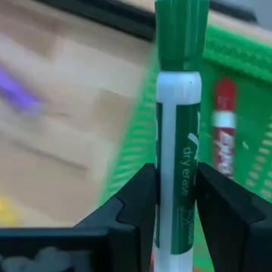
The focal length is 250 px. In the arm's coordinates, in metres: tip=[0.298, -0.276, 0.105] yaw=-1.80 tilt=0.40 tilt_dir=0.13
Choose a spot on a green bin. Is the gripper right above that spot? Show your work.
Green bin: at (271, 106)
Going straight down, the gripper lands at: (180, 175)
Gap right in the image ~ 0.070 m
Gap up in the image ~ 0.043 m
Image right, in the arm's axes = (cos(yaw), sin(yaw)) = (cos(-1.80), sin(-1.80)) = (-0.227, -0.974)
Image up, in the arm's axes = (-sin(yaw), cos(yaw)) = (0.974, -0.227)
Move = gap right * image right + gap up * image up = 0.070 * (-0.227, -0.974) + 0.043 * (0.974, -0.227) = (0.026, -0.078) m
Goal = tip + move = (0.298, -0.276) + (0.026, -0.078) = (0.324, -0.354) m
Length of the move = sqrt(0.026**2 + (-0.078)**2) = 0.082 m
Lined up (within 0.02 m)? 0.082 >= 0.02, so no
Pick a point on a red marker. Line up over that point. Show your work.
Red marker: at (223, 124)
Going straight down, the gripper lands at: (180, 175)
Gap right in the image ~ 0.030 m
Gap up in the image ~ 0.026 m
Image right, in the arm's axes = (cos(yaw), sin(yaw)) = (cos(-1.80), sin(-1.80)) = (-0.227, -0.974)
Image up, in the arm's axes = (-sin(yaw), cos(yaw)) = (0.974, -0.227)
Move = gap right * image right + gap up * image up = 0.030 * (-0.227, -0.974) + 0.026 * (0.974, -0.227) = (0.019, -0.035) m
Goal = tip + move = (0.298, -0.276) + (0.019, -0.035) = (0.317, -0.311) m
Length of the move = sqrt(0.019**2 + (-0.035)**2) = 0.040 m
Lined up before moving (within 0.02 m)? 0.040 >= 0.02, so no
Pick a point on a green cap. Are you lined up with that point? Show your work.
Green cap: at (181, 35)
Going straight down, the gripper lands at: (180, 175)
Gap right in the image ~ 0.001 m
Gap up in the image ~ 0.048 m
Image right, in the arm's axes = (cos(yaw), sin(yaw)) = (cos(-1.80), sin(-1.80)) = (-0.227, -0.974)
Image up, in the arm's axes = (-sin(yaw), cos(yaw)) = (0.974, -0.227)
Move = gap right * image right + gap up * image up = 0.001 * (-0.227, -0.974) + 0.048 * (0.974, -0.227) = (0.047, -0.012) m
Goal = tip + move = (0.298, -0.276) + (0.047, -0.012) = (0.345, -0.288) m
Length of the move = sqrt(0.047**2 + (-0.012)**2) = 0.049 m
Lined up (within 0.02 m)? 0.049 >= 0.02, so no
